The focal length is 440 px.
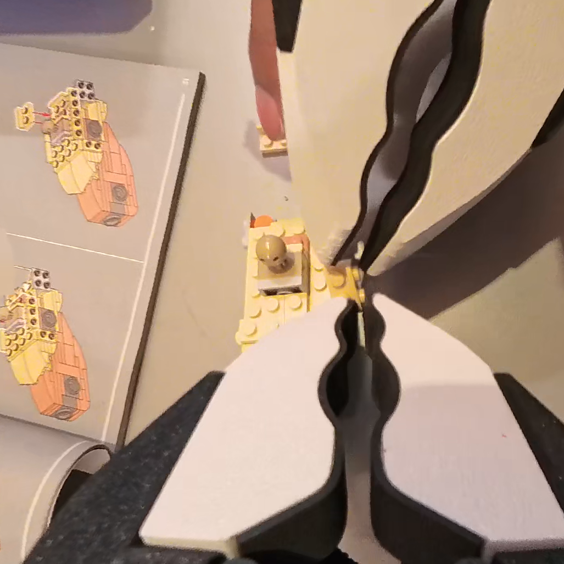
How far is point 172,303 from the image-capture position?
22.3 centimetres

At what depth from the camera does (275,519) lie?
0.06 metres

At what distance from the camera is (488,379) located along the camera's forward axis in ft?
0.28

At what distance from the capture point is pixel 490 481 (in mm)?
63

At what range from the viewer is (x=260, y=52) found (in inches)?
5.07

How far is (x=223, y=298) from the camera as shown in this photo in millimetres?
216

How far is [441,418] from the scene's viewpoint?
7.7 centimetres

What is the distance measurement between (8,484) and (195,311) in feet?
0.33

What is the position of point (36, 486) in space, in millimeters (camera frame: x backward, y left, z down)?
(-186, 93, 83)

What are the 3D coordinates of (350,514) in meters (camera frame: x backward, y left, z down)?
(-0.180, -0.031, 0.103)

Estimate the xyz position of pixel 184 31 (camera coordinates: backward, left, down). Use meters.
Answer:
(-0.245, 0.042, -0.118)

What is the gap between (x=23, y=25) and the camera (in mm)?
273

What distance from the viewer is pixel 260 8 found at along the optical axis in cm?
12.3
